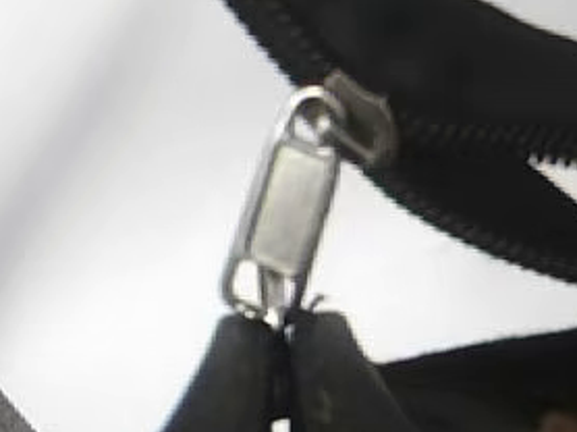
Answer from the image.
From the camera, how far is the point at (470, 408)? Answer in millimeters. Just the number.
135
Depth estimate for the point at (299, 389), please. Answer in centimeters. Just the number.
9.9
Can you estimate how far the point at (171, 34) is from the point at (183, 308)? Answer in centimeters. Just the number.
10.7
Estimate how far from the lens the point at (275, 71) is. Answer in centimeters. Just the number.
36.5
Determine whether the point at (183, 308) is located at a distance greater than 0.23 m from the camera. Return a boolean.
true
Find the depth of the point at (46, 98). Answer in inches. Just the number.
17.1
